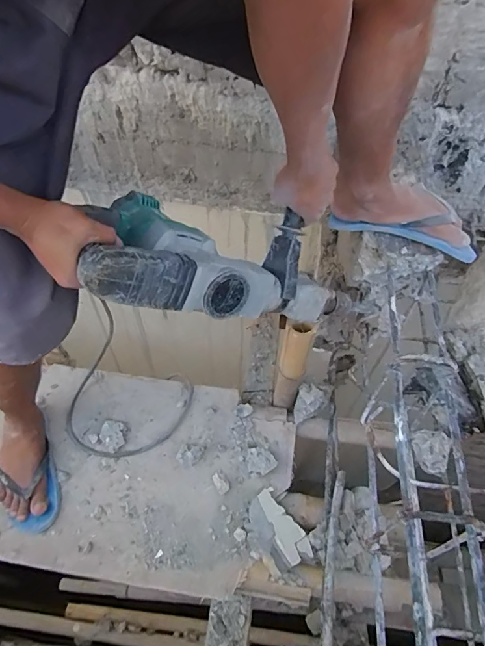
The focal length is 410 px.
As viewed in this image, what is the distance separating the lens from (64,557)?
761 mm

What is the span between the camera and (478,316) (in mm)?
786

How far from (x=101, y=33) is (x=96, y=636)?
2.777 meters

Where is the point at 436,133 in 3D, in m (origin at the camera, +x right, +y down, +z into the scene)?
(0.404, -0.395, 0.861)

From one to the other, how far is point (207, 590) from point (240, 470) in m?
0.218

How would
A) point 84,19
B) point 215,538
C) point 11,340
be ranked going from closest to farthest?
point 84,19, point 11,340, point 215,538

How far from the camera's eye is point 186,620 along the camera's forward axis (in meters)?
2.244

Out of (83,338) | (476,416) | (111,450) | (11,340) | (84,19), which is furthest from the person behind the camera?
(83,338)

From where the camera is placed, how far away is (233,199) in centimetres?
105.8

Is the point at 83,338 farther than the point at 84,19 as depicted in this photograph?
Yes

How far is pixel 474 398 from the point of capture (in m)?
0.677

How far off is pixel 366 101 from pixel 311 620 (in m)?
2.478

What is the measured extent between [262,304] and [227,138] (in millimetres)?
550

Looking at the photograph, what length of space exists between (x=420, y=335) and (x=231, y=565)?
1.886 ft

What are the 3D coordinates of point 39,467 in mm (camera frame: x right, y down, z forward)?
(-402, 287, 820)

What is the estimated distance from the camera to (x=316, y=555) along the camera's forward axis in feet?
2.529

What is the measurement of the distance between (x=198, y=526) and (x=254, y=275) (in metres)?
0.528

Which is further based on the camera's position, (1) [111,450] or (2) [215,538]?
(1) [111,450]

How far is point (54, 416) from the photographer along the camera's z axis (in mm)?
922

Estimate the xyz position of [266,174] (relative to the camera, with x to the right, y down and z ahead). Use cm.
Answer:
(5.7, -35.8, 99.6)

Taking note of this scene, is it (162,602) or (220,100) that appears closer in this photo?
(220,100)

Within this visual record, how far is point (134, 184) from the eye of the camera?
3.501ft

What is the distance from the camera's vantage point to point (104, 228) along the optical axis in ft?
1.450
